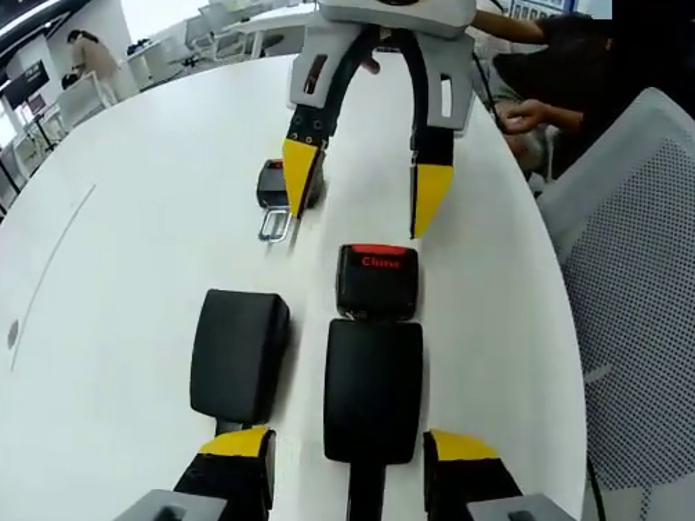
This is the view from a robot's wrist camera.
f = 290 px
Quick one: depth of point (487, 271), in metres? Roughly is fine. Just the number.
Answer:
0.20
Along the viewing direction, how far away is point (109, 259), in metres? Roughly is fine. Just the number.
Answer:
0.22
Which is nearest the camera out of point (487, 219) and point (118, 402)?
Answer:
point (118, 402)
Depth of point (496, 279) from the viewer, in metres? Roughly is fine. Just the number.
Answer:
0.20
